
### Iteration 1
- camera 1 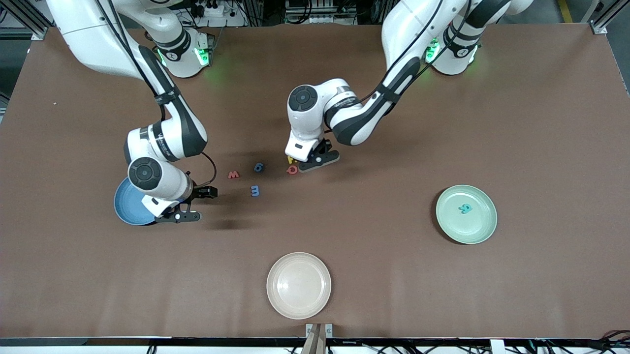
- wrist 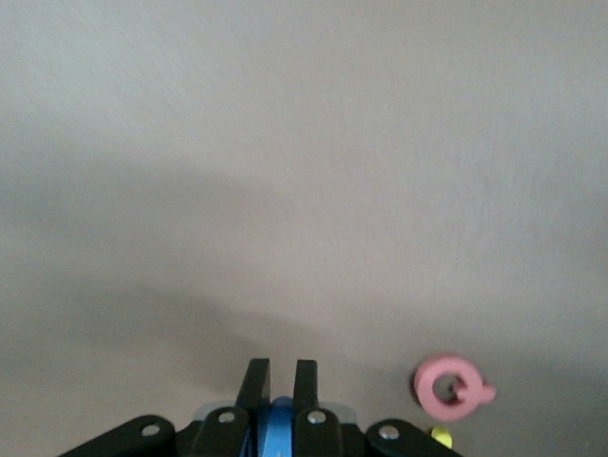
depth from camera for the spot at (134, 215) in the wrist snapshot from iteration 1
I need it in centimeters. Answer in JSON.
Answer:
{"estimate_cm": 22.0}
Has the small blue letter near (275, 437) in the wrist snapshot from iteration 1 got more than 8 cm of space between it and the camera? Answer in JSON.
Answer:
{"estimate": true}

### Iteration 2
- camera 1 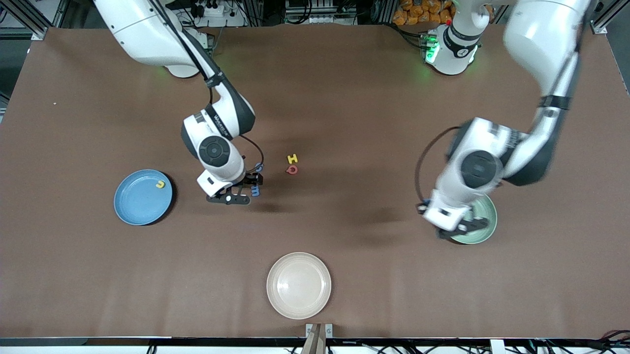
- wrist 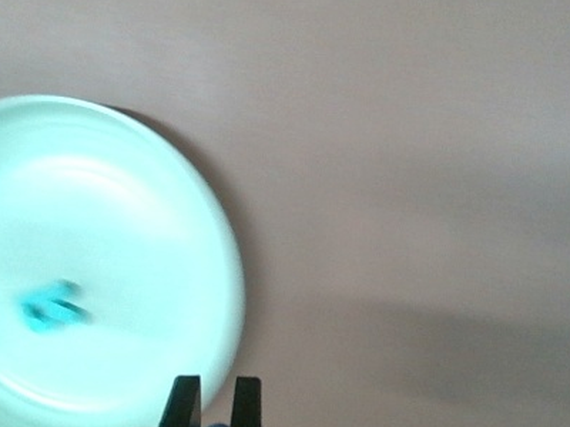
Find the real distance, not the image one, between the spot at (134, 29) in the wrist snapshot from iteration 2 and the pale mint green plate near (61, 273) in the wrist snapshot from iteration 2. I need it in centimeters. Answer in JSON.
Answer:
{"estimate_cm": 14.2}
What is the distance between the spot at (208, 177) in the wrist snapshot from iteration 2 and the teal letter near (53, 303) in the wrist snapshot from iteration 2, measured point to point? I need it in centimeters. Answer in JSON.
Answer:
{"estimate_cm": 11.4}
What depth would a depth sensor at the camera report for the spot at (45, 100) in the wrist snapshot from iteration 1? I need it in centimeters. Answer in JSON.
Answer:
{"estimate_cm": 21.7}
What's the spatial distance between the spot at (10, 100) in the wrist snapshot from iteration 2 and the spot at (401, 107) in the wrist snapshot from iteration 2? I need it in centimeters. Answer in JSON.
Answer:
{"estimate_cm": 19.8}
